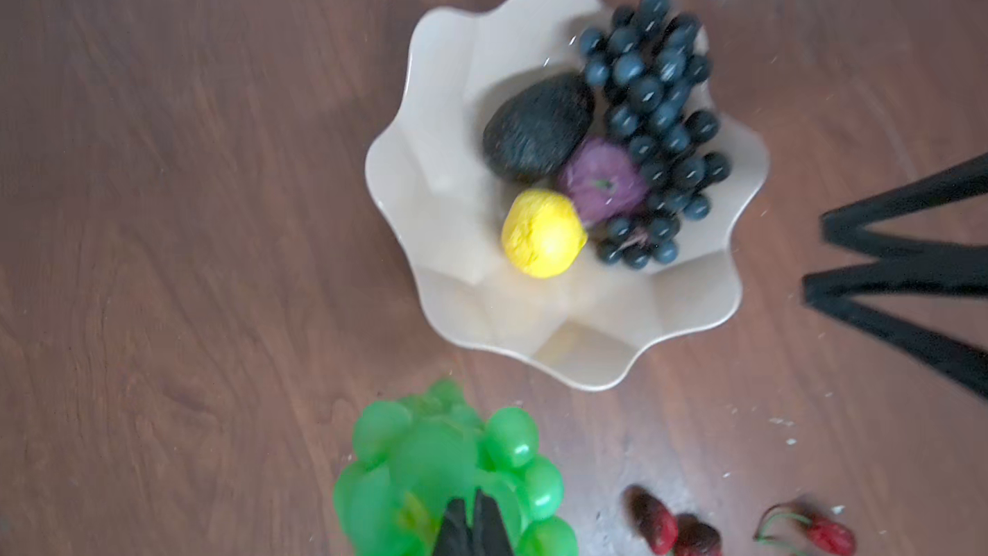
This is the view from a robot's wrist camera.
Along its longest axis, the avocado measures 0.083 m.
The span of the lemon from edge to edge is 0.052 m.
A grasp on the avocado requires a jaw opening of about 0.053 m.
